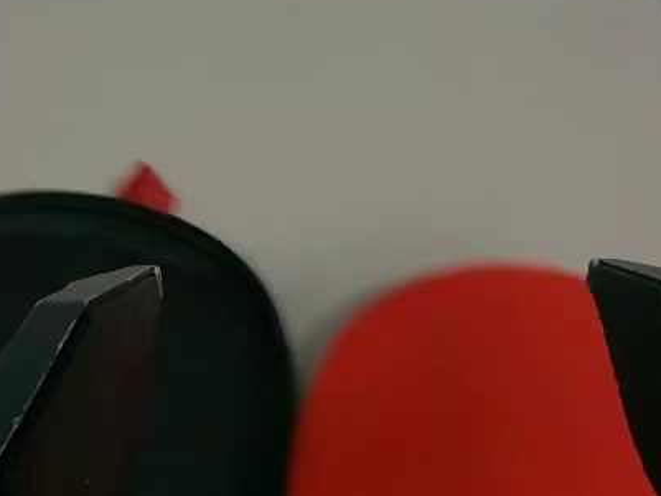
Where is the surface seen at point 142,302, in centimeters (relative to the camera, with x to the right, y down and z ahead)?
(-2.7, 0.8, 9.1)

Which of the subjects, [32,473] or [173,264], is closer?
[32,473]

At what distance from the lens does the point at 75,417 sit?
0.222ft

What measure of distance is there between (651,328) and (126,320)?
0.069m

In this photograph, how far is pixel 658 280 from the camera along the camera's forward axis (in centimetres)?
8.8

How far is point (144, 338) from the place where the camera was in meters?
0.092

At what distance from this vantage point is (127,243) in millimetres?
223

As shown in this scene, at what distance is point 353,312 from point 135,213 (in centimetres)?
8.5

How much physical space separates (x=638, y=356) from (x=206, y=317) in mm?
143

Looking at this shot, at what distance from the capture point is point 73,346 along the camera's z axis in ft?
0.224

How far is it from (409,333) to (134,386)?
129 mm

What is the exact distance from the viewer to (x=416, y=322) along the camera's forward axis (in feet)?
0.684

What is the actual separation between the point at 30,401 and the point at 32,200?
7.41 inches

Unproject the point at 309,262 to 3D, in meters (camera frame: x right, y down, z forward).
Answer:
(-0.008, 0.005, 0.242)

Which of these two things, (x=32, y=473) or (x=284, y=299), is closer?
(x=32, y=473)

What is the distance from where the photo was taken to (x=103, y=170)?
10.30 inches

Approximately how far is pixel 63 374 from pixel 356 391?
0.134 meters

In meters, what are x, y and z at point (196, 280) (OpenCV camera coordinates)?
(-0.044, 0.011, 0.216)

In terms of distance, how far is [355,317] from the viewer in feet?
0.746

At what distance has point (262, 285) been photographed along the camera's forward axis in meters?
0.216
